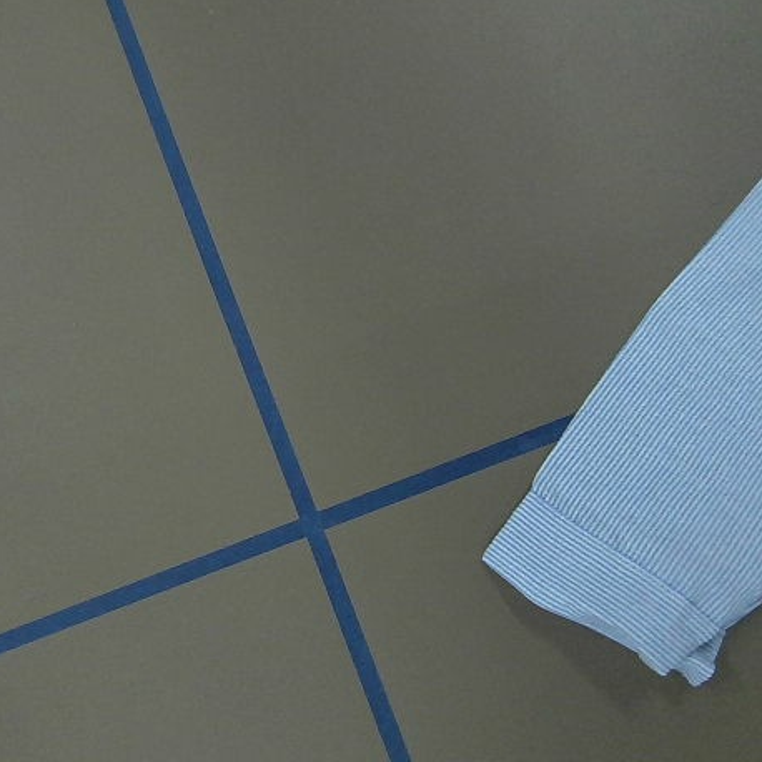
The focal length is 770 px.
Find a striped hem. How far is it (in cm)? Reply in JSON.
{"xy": [576, 578], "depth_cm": 37.8}
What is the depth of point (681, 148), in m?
0.411
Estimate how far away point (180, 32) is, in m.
0.457
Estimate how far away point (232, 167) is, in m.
0.441
